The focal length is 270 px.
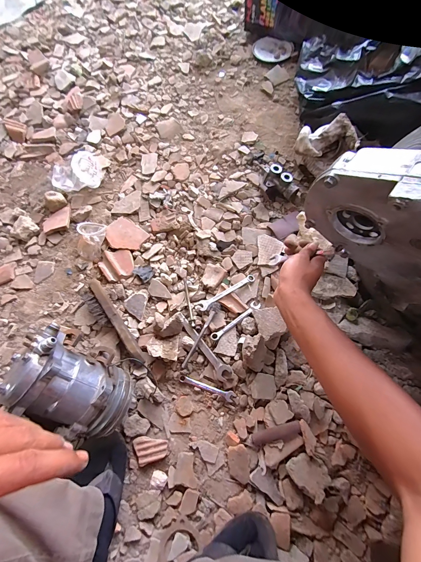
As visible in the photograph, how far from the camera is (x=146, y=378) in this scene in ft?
1.94

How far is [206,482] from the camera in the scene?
52.9 centimetres

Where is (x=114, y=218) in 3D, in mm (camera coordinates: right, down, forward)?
(-266, -172, 740)

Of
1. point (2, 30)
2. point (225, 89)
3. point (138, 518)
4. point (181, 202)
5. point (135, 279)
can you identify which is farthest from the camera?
point (2, 30)

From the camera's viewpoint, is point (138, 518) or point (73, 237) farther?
point (73, 237)

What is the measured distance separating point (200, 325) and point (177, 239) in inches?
9.59

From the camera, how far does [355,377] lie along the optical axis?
0.30 metres

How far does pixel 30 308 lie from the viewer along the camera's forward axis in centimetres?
65.6

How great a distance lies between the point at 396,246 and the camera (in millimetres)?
349

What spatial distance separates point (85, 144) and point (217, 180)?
1.433 feet

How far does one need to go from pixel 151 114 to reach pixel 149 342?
0.73 m

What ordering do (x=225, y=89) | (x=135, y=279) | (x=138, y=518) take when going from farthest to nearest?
1. (x=225, y=89)
2. (x=135, y=279)
3. (x=138, y=518)

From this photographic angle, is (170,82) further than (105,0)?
No

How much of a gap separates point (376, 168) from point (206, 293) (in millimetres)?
442

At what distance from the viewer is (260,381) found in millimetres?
579

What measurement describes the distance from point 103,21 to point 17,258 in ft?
3.31

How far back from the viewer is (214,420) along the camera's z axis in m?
0.57

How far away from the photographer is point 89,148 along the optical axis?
0.83 m

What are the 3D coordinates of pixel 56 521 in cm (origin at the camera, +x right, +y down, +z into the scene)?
(-20.8, 32.5, 36.0)

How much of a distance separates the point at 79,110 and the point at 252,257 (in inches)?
29.97

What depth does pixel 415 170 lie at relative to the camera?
0.27 meters

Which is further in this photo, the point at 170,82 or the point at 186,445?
the point at 170,82

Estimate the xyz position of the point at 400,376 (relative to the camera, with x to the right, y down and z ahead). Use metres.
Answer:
(0.397, 0.199, 0.556)
